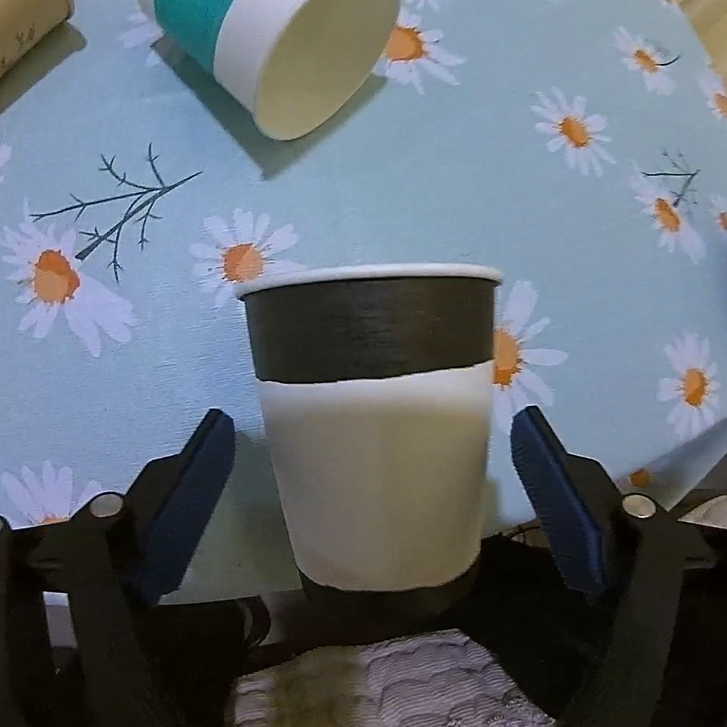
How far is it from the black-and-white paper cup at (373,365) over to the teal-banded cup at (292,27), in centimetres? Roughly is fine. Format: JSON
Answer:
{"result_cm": 10}
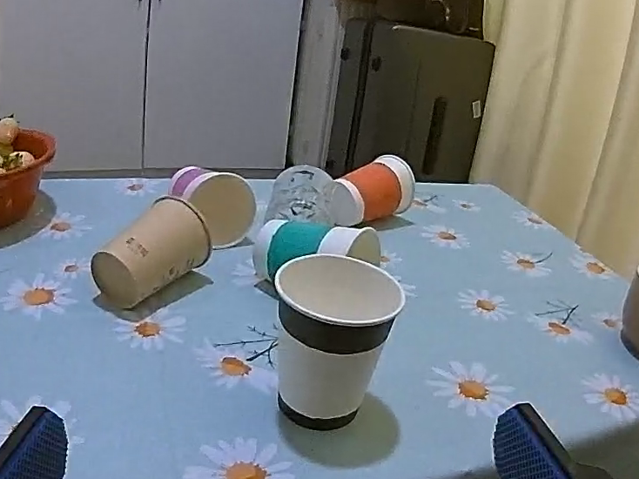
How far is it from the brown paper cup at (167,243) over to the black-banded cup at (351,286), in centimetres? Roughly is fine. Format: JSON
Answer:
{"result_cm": 16}
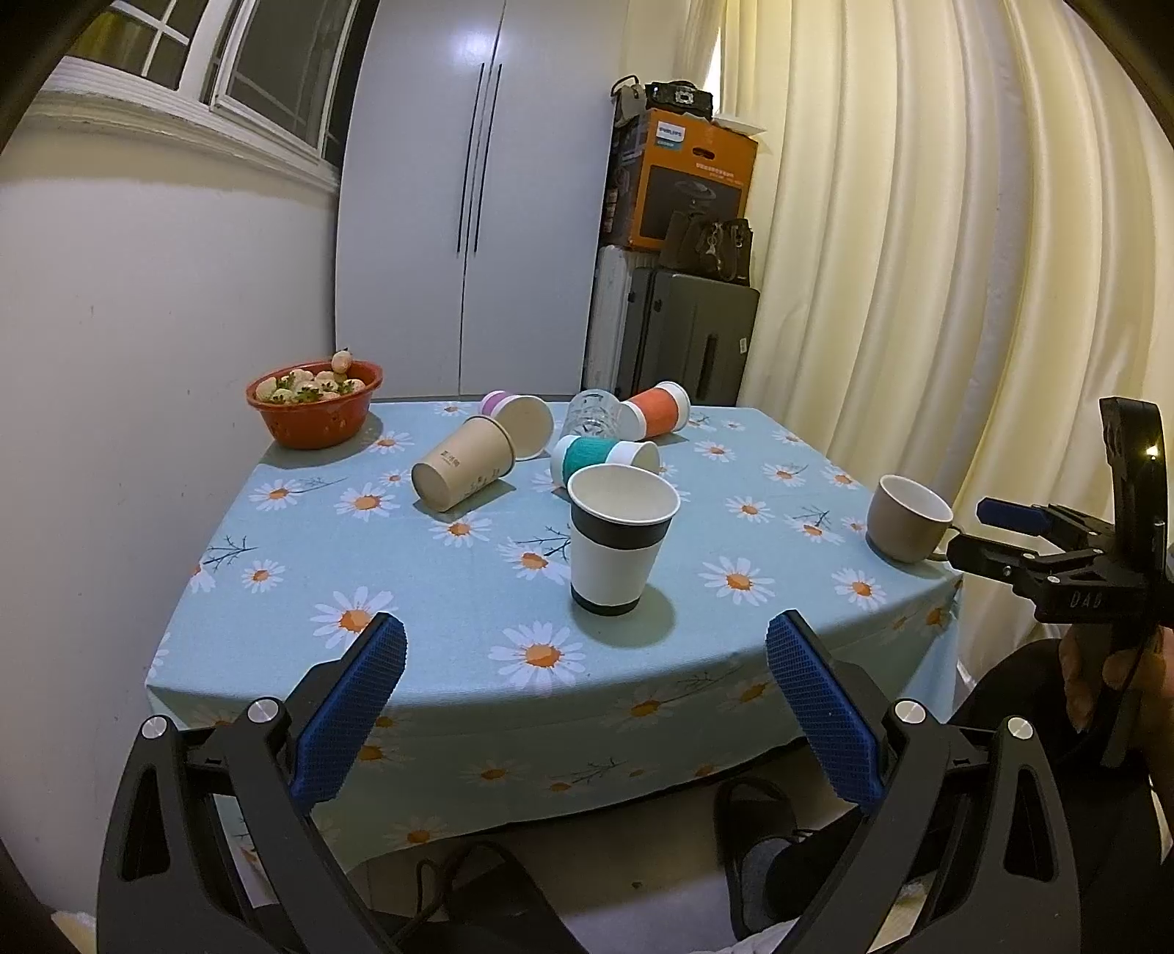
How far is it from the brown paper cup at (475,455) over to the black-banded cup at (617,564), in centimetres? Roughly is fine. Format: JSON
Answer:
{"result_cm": 19}
